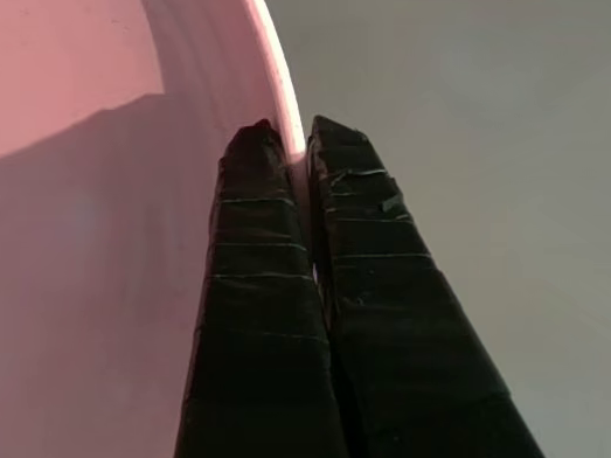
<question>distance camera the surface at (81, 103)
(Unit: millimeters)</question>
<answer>160 mm</answer>
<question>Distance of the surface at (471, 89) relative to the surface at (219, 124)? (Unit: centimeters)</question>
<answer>18.8 cm</answer>
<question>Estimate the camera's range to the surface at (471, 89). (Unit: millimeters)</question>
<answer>310 mm</answer>
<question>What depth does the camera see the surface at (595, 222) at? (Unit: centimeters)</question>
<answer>30.0 cm</answer>
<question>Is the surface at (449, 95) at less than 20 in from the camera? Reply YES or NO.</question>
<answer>YES</answer>
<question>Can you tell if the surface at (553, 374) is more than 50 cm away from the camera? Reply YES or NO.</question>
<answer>NO</answer>
